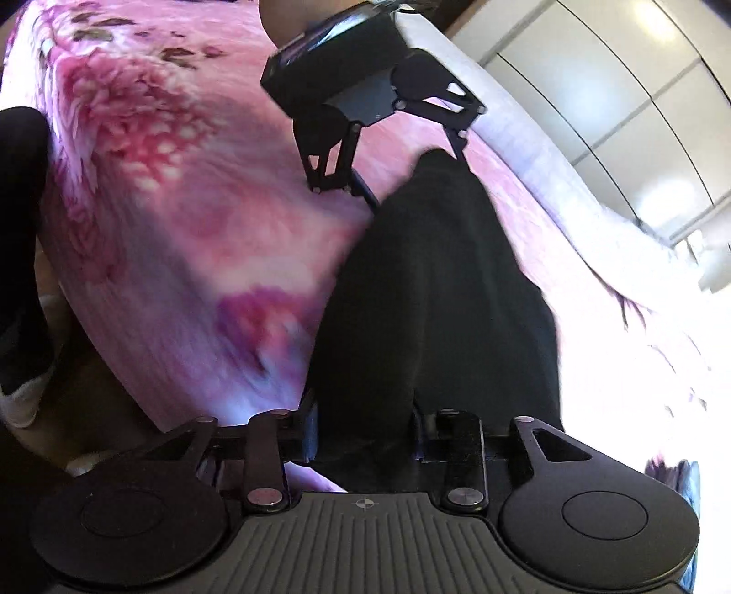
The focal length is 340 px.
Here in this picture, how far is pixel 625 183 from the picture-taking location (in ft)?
4.854

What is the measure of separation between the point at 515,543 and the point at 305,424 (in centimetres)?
6.3

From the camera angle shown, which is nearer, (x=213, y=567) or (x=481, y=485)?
(x=213, y=567)

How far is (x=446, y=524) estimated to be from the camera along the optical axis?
0.155ft

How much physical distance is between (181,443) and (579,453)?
0.095 metres

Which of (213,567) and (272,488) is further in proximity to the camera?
(272,488)

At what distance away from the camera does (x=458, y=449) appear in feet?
0.237

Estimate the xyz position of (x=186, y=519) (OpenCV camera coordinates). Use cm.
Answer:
(-3.1, 3.3, 4.3)

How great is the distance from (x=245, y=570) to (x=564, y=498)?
2.15 inches

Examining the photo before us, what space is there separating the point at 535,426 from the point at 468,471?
0.029 meters

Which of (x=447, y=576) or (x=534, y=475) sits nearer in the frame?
(x=447, y=576)

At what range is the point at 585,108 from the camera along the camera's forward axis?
1.354 metres

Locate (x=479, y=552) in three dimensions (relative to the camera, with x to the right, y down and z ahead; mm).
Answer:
(16, 35, 40)

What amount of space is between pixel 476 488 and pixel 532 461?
1.5 cm

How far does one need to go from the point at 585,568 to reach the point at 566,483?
0.021 metres

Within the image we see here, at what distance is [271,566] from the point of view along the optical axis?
0.038m

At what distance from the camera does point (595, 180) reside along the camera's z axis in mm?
1547

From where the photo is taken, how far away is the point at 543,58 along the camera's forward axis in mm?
1296

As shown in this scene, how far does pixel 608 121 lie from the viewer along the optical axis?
1329 mm

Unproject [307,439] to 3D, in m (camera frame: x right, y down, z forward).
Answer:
(-0.017, 0.032, 0.085)

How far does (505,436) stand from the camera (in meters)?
0.081
